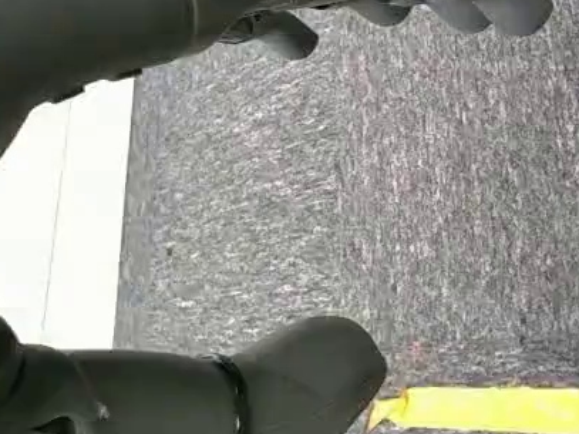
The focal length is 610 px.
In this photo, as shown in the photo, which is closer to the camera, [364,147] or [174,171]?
[364,147]

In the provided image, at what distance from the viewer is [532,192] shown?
616mm

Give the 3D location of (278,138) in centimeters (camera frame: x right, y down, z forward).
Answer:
(-1.4, -12.0, 93.8)

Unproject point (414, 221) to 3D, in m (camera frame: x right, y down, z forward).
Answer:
(0.153, 0.005, 0.729)

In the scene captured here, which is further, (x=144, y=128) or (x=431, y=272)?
(x=144, y=128)

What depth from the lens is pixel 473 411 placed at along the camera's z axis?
0.65m

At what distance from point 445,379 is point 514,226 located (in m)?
0.19

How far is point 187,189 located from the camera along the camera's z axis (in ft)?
3.61

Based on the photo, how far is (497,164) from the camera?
2.137ft

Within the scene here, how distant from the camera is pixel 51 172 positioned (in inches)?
46.03

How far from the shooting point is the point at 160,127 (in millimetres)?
1191

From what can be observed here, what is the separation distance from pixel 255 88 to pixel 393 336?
1.539 feet

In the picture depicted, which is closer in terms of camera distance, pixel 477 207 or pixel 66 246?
pixel 477 207

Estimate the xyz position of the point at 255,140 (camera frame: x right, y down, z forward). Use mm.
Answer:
(-50, -122, 978)

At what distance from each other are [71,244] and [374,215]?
0.64m

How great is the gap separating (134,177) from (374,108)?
604 mm

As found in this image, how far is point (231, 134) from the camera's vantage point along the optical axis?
40.37 inches

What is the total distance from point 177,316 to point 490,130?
64.3 cm

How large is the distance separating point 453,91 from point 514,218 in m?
0.18

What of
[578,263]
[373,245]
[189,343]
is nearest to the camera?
[578,263]

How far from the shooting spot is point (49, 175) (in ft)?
3.83

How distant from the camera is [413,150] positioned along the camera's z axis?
74.2 centimetres

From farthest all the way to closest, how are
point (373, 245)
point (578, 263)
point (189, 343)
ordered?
point (189, 343)
point (373, 245)
point (578, 263)
